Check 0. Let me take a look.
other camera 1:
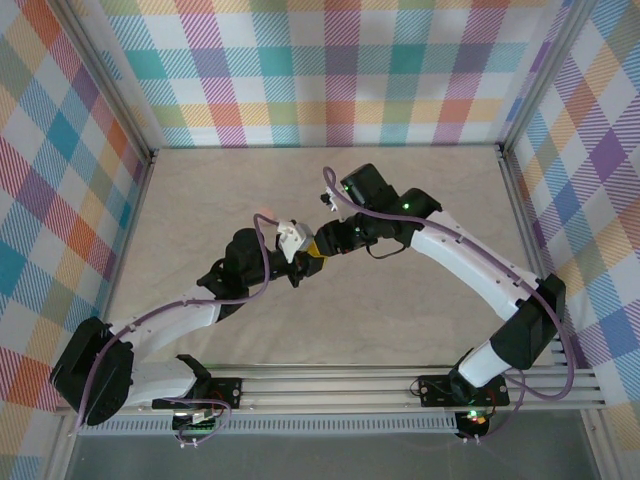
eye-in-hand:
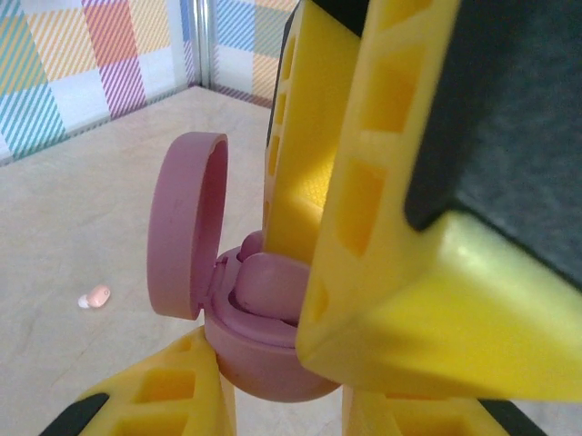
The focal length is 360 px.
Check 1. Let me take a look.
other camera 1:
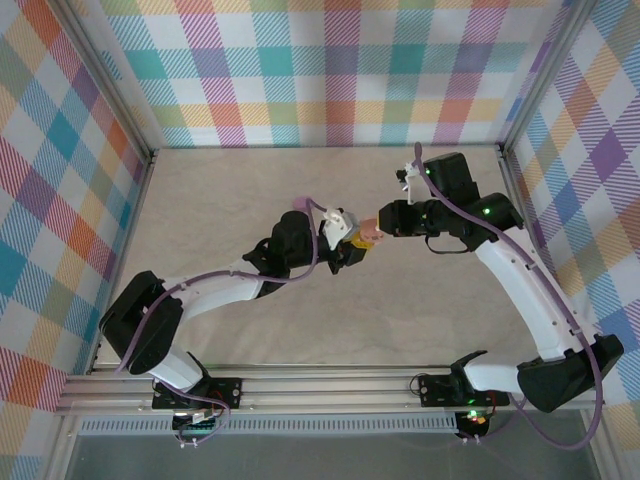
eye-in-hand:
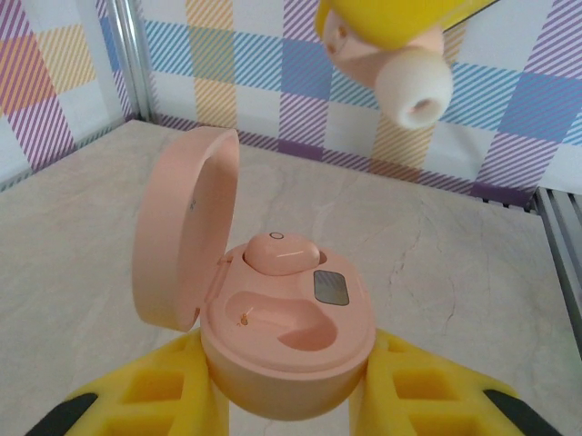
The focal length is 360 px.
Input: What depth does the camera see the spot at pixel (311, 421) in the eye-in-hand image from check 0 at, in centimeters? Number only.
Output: 27
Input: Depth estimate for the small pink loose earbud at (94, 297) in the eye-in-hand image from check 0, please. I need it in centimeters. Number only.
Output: 32
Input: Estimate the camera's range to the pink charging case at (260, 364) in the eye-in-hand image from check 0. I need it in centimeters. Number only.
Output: 7
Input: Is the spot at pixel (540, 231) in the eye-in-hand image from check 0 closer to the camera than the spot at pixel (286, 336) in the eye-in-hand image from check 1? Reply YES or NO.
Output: YES
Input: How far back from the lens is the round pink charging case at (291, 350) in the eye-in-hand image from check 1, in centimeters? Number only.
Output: 7
